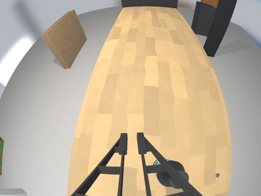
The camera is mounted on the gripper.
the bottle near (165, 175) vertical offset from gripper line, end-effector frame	down by 9.0 cm
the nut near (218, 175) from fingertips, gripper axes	right by 28.1 cm, down by 21.9 cm, forward by 5.5 cm
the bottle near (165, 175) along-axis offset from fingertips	1.2 cm
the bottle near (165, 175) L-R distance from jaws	right by 5.7 cm
